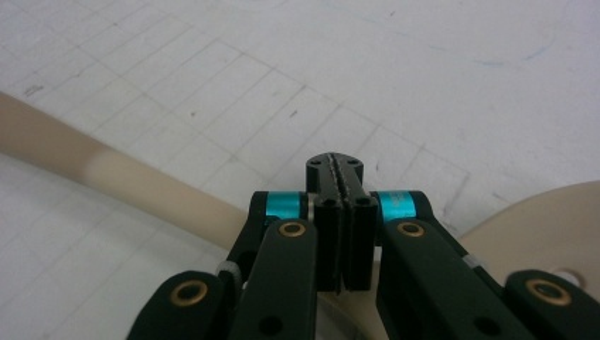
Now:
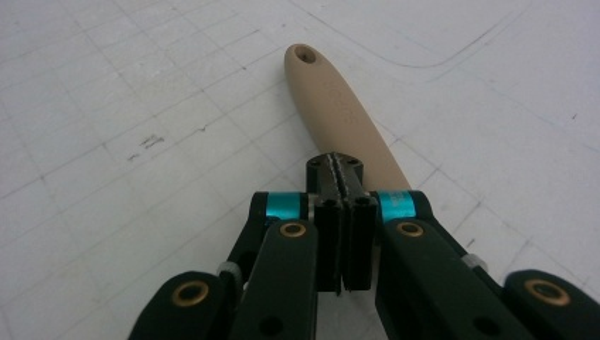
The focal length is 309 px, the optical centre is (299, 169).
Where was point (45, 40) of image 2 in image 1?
out of view
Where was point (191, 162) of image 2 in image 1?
[68, 99]
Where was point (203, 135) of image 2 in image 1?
[78, 78]
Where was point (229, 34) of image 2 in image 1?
[103, 0]
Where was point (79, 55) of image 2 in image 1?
out of view
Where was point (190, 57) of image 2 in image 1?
[67, 23]
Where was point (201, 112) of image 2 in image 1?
[77, 62]
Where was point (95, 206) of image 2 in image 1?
out of view
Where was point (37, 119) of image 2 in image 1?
out of view
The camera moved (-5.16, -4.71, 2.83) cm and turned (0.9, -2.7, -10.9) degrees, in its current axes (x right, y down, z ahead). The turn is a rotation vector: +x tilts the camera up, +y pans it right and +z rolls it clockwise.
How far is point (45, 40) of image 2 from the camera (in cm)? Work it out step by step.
Match in image 1: out of view, so can't triangulate
Estimated depth ~ 15.8 cm
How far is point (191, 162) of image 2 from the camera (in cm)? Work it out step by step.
Match in image 1: (68, 99)
Lens distortion: small
With the camera's turn undone = (68, 99) rotated by (-0.9, 2.7, 10.9) degrees = (107, 67)
Parallax in y = 67 - 162 = -95 px
Pixels from centre = 67 - 169 = -102 px
Depth = (focal length * move down - pixels from centre * move ahead) / parallax = (309 * (-4.71) - (-102) * 2.83) / (-95) = (-1455.39 - (-288.66)) / (-95) = -1166.73 / (-95) = 12.3 cm
